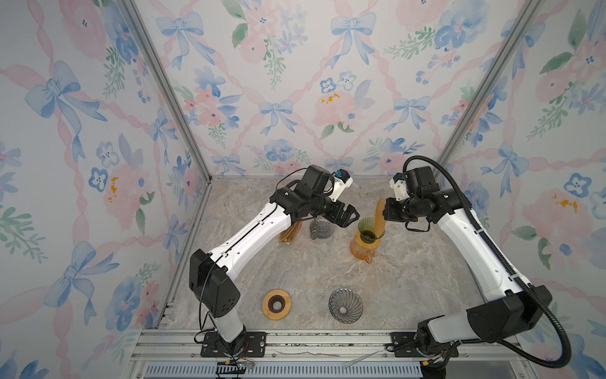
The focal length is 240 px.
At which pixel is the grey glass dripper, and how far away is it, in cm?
(345, 305), 81.4 cm
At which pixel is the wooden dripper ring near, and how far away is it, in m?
(276, 304), 0.836 m
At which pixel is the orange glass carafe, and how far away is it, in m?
(362, 250), 0.882 m
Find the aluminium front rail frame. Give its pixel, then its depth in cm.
(290, 354), 74.1 cm
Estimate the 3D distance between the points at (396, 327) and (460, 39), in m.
1.002
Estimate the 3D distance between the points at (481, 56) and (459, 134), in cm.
30.5
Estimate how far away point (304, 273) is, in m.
0.918
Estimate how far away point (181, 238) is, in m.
1.039
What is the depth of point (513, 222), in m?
0.794
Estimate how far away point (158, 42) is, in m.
0.800
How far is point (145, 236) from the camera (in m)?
0.781
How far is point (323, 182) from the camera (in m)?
0.598
